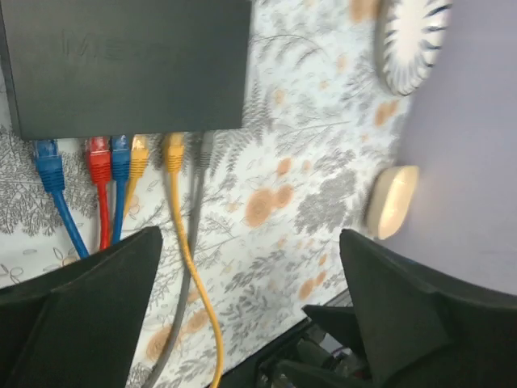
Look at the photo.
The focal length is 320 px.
sideways move needed to align with the red plug seen at column 98, row 145? (Unit: centimeters) Leave out the unit. Use signs: + is right.
-9.7

Moving forward 3 centimetres along where it's aimed, does the hand stay short of the red plug seen at column 98, row 145? Return a boolean.
true

